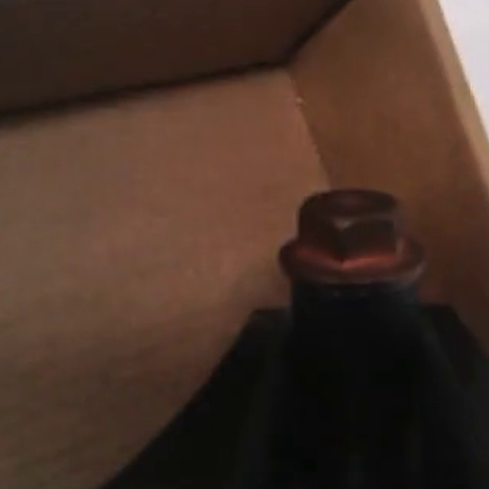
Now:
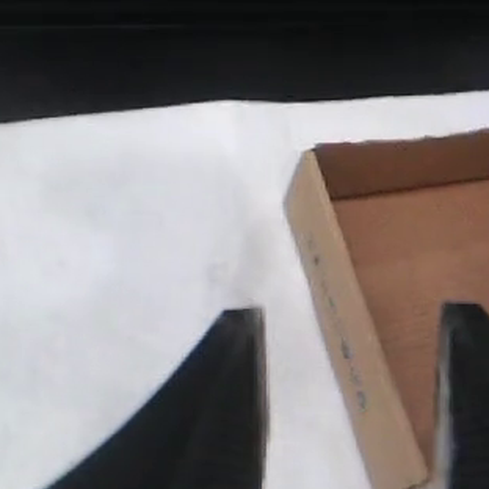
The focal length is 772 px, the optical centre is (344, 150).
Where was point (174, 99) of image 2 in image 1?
out of view
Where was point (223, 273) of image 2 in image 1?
out of view
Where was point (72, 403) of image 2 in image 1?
out of view
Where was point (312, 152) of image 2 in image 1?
out of view
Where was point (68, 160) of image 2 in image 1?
out of view
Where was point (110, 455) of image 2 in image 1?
on the gripper
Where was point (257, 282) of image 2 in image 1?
out of view
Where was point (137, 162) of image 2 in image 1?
out of view
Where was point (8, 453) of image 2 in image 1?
out of view
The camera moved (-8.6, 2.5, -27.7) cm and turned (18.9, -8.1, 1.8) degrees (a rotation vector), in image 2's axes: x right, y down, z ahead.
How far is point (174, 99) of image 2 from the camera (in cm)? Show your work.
In image 1: out of view, so can't triangulate
Depth by eye: about 42.1 cm
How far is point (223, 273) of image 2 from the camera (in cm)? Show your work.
In image 1: out of view, so can't triangulate
Depth by eye: about 36.9 cm
